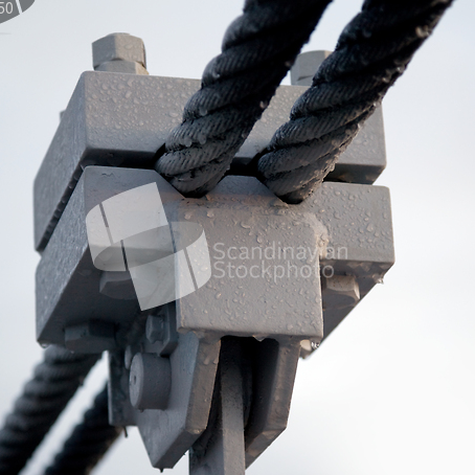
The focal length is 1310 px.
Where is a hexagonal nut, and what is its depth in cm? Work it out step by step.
Position in the image: (118, 49)
Edge pixels: (92, 50), (143, 48)
Apparent size = √((143 − 92)² + (50 − 48)²) = 51 px
True size ≈ 4.8 cm
Distance = focal length × true size / apparent size = 1310 × 4.8 / 51 = 123.3 cm
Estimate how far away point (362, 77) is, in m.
1.00
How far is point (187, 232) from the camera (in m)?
1.11
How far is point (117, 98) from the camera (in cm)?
115.7
